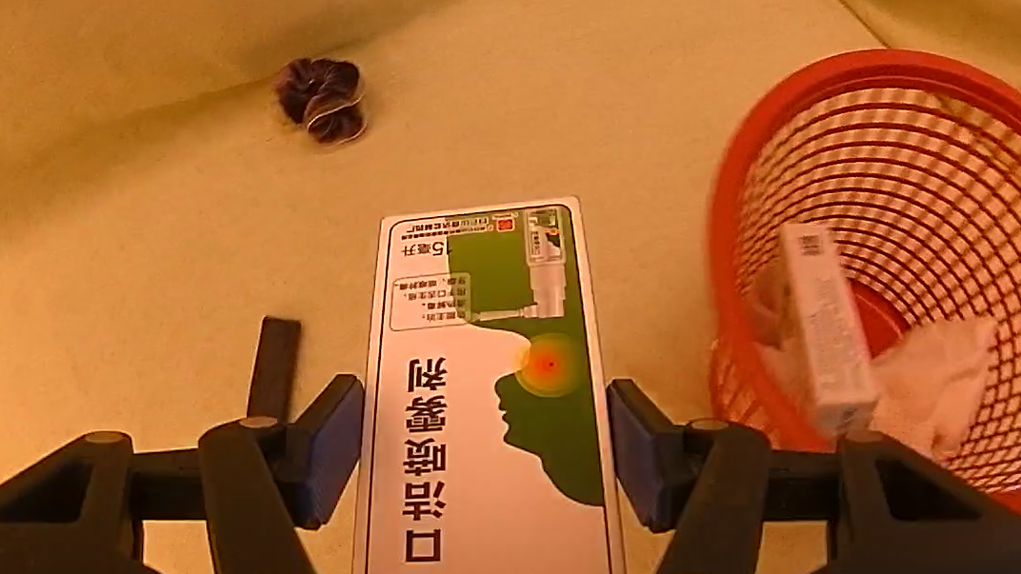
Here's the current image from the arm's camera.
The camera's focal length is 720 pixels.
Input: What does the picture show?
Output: A gripper holds a white and green box with Chinese text above a pale surface, with a dark scrunchie, a small dark strip and a red mesh basket nearby.
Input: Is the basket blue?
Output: No, it's red.
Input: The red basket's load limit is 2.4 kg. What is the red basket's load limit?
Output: 2.4 kg
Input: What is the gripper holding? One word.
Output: Box
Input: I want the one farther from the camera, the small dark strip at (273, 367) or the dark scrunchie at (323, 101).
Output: The dark scrunchie.
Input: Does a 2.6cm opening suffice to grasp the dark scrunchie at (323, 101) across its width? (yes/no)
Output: no
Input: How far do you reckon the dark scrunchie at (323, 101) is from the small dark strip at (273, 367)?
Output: Estimated: 16.2cm.
